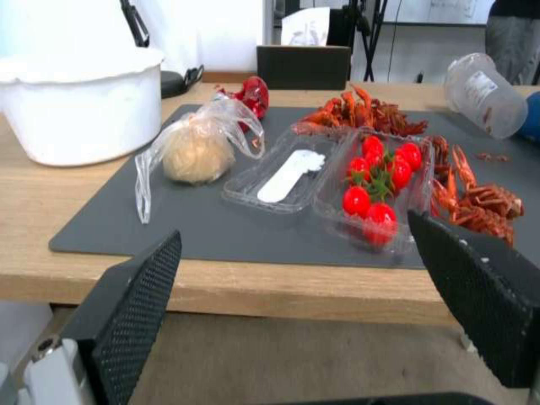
- depth to point [436, 251]: 0.100m
- point [241, 361] depth: 1.057m
- distance from point [241, 361] to point [101, 350]: 1.076m
- point [312, 130] depth estimate: 0.443m
- farther from viewpoint point [101, 350] vs point [433, 47]: point [433, 47]
- point [428, 59] vs point [399, 377] farther: point [428, 59]
